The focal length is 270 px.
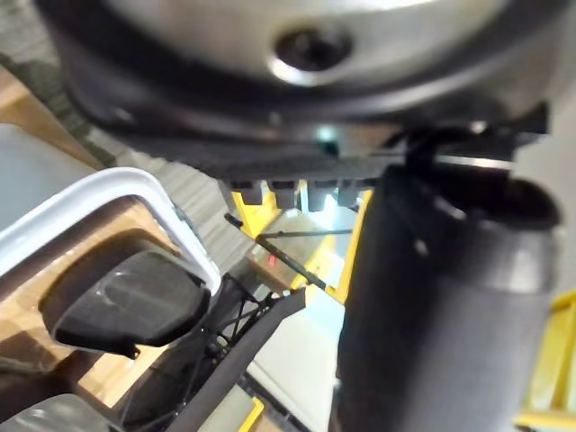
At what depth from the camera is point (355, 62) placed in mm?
41

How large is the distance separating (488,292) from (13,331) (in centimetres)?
44.4

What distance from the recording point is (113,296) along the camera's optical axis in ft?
1.16

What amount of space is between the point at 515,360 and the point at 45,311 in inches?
16.52

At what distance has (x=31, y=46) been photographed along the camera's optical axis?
21.65 inches

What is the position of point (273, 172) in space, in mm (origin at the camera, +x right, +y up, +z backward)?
(-8, 17, -75)

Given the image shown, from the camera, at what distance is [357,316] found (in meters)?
0.06

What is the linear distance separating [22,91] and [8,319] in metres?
0.41

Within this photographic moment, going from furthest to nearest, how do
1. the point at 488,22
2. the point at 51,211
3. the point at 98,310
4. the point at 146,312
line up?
1. the point at 146,312
2. the point at 98,310
3. the point at 51,211
4. the point at 488,22

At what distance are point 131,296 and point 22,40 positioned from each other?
617 millimetres

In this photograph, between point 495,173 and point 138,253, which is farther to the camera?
point 138,253

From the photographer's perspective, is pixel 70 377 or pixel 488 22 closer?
pixel 488 22

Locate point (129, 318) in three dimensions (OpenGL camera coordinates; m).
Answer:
(-0.255, -0.127, -0.403)

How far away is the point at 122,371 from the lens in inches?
18.72

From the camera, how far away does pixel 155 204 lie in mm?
387

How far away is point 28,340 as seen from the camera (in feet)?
1.01

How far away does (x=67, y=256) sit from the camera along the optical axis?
0.997ft

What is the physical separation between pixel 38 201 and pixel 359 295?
0.37 meters

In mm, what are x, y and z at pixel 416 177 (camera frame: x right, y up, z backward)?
(21, 10, -49)

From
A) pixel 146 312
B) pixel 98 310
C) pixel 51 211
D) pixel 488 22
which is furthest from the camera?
pixel 146 312

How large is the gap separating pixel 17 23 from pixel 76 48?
32.02 inches

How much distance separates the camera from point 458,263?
0.142 ft

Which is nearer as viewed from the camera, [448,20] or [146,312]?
[448,20]
